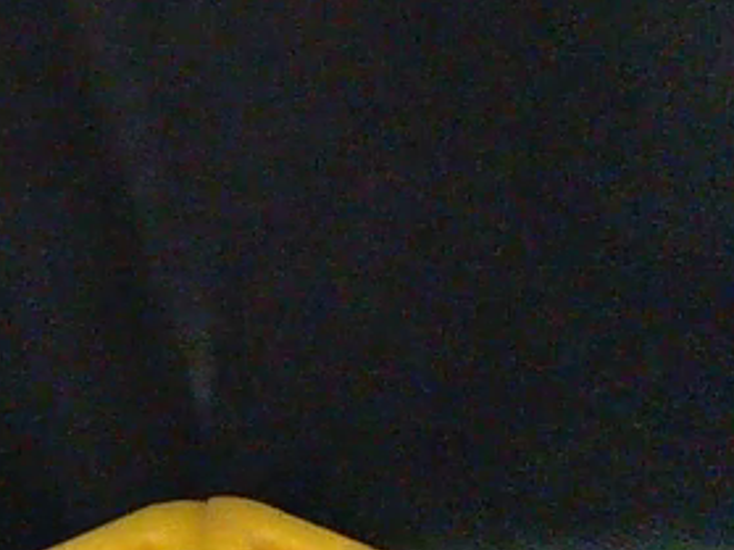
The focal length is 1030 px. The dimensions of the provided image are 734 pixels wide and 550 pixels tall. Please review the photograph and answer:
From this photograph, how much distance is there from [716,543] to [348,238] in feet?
0.144

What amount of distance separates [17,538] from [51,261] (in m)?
0.027

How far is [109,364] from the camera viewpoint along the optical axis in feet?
0.311

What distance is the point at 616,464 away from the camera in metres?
0.100

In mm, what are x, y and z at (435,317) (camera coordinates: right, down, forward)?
(6, 4, 96)

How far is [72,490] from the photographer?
0.097 m

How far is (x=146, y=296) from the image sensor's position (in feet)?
0.308

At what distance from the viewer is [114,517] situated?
98 millimetres

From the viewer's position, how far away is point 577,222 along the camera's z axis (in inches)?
3.75

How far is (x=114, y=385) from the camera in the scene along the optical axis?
0.095 meters

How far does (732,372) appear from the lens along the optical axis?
9.9cm

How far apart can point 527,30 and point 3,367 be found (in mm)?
57

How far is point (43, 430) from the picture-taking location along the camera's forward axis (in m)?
0.096

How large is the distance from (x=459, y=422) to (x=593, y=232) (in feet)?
0.069

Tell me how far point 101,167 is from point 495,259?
37 millimetres

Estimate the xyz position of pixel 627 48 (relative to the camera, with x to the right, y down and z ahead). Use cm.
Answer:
(2.2, -2.0, 9.2)

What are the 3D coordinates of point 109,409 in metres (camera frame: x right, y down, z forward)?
(-0.024, 0.013, 0.096)

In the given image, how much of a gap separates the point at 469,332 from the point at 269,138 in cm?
2.5
